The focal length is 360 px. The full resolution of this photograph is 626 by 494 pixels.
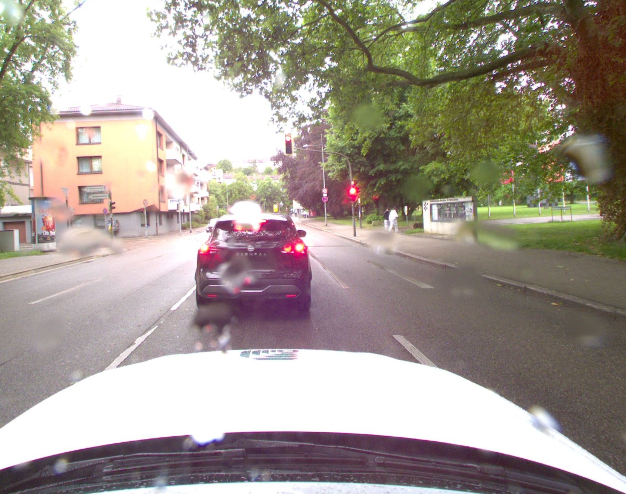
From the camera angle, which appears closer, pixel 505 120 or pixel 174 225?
pixel 505 120

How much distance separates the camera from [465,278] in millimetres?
9036

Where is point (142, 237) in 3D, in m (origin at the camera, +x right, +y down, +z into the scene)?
(-15.73, -0.77, 30.99)

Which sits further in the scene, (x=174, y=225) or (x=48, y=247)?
(x=174, y=225)

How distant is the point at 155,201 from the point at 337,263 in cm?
2631

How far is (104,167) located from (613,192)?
3457 centimetres

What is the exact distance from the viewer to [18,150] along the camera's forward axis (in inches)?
556

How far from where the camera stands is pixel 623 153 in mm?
10223

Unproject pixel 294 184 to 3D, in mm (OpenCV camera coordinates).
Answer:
(-3255, -10075, 57656)

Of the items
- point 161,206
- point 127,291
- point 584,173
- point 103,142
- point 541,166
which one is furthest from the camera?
point 161,206

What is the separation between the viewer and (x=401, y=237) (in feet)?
66.0

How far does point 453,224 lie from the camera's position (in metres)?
18.5

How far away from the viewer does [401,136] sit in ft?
108

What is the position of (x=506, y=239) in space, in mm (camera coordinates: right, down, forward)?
(6768, -339, 13984)

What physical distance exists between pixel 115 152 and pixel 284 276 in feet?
107

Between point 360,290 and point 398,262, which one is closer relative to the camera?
point 360,290

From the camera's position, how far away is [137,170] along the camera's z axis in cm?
3137

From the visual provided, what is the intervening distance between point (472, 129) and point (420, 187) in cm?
1533

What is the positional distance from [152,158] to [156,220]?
6.01m

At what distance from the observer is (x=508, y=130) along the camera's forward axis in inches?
788

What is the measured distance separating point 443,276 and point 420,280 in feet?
3.41

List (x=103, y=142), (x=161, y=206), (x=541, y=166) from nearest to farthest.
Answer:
(x=541, y=166)
(x=103, y=142)
(x=161, y=206)

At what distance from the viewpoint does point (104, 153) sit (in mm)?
30644
